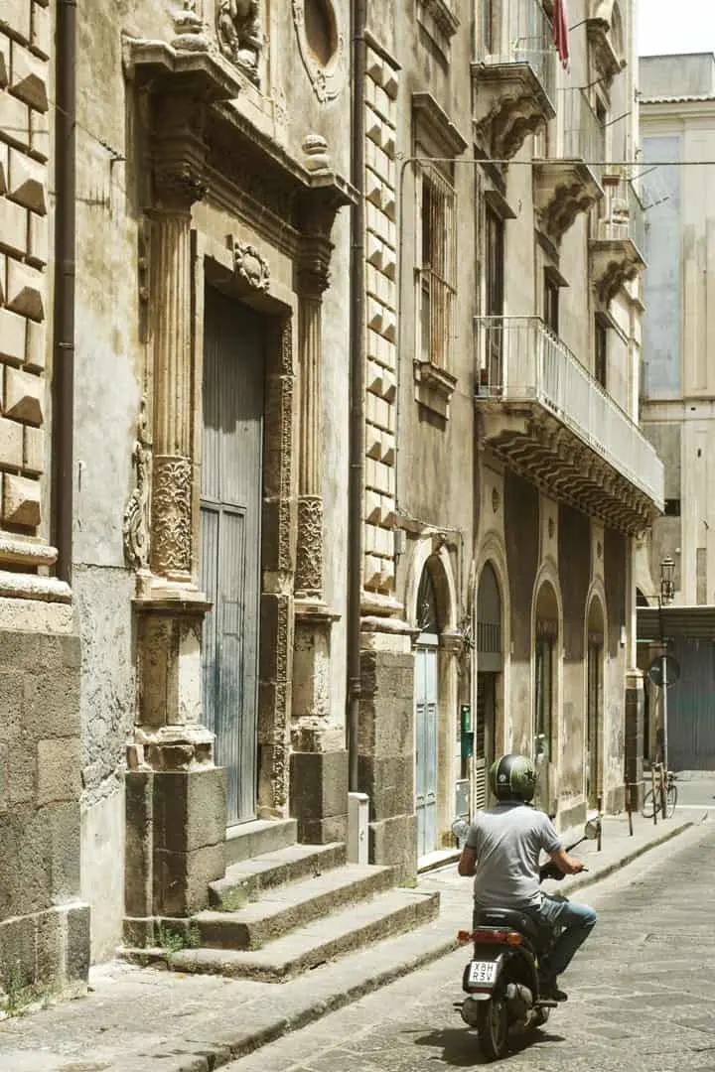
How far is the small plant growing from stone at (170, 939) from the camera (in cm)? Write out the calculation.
Endpoints: (171, 921), (171, 953)
Physical size: about 18.1 cm
Size in the image = 953 - 921 = 32 px
Focal length: about 1960 px
Distance from the camera = focal length * physical size / size in the image = 1960 * 18.1 / 32 = 1108.6 cm
